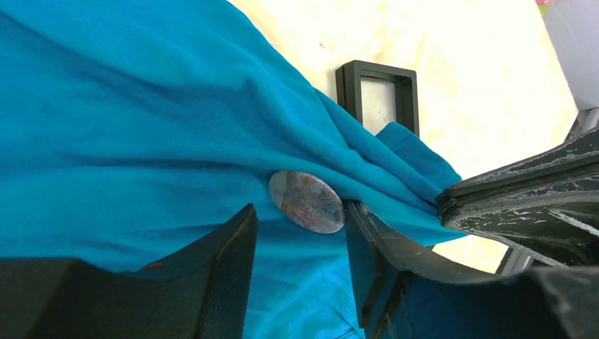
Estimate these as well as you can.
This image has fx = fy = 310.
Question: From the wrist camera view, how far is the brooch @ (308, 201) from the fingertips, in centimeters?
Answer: 0.6 cm

